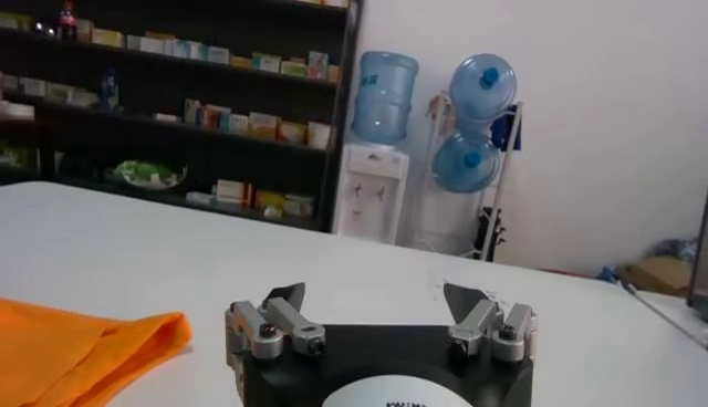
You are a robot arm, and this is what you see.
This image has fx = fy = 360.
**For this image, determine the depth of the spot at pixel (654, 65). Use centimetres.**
Roughly 178.5 cm

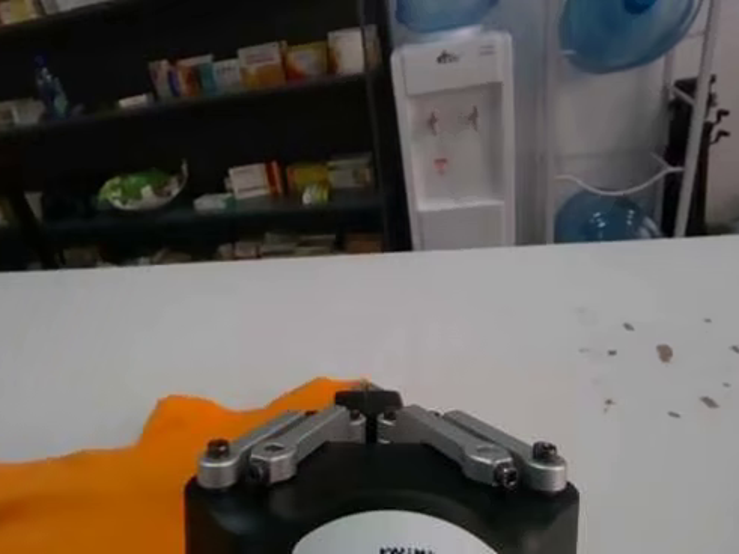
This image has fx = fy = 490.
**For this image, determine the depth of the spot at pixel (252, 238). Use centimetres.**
Roughly 199.9 cm

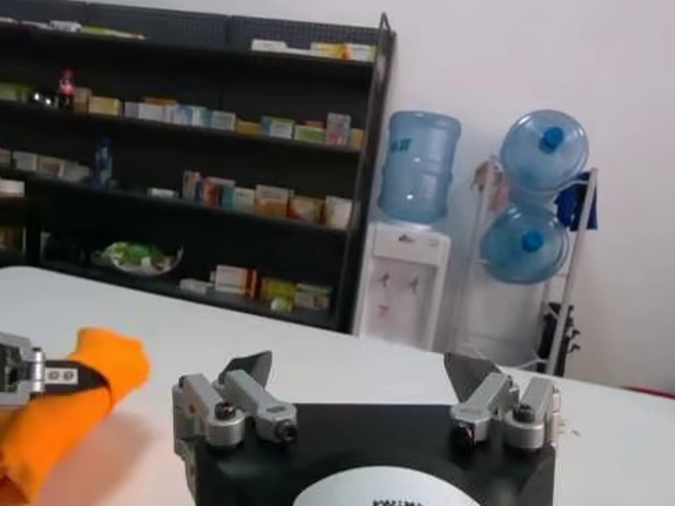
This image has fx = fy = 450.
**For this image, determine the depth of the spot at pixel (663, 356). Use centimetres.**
Roughly 187.9 cm

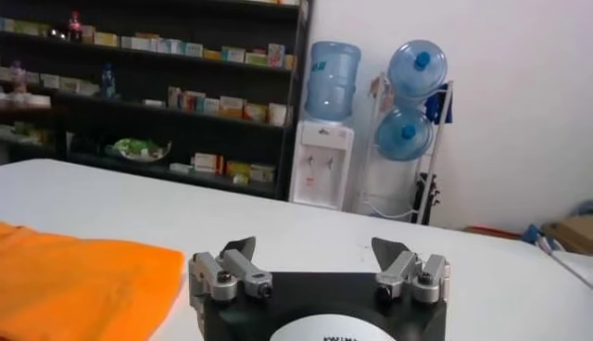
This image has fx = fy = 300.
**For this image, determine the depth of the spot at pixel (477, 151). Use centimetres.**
Roughly 188.1 cm

